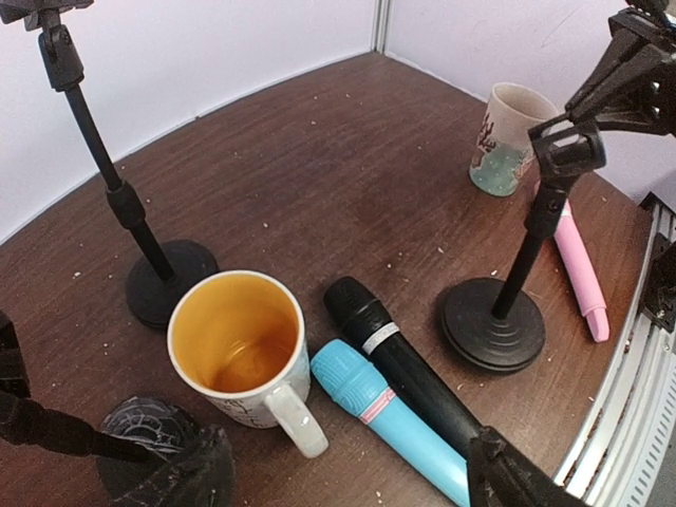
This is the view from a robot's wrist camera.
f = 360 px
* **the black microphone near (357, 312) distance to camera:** 31.6 centimeters.
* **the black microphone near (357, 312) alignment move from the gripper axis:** Right by 0.6 centimeters / down by 8.2 centimeters.
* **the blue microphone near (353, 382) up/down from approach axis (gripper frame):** Down by 11.0 centimeters.
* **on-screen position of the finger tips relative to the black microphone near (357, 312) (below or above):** Below.
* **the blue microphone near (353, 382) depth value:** 27.0 centimeters.
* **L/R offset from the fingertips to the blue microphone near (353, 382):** Right by 0.2 centimeters.
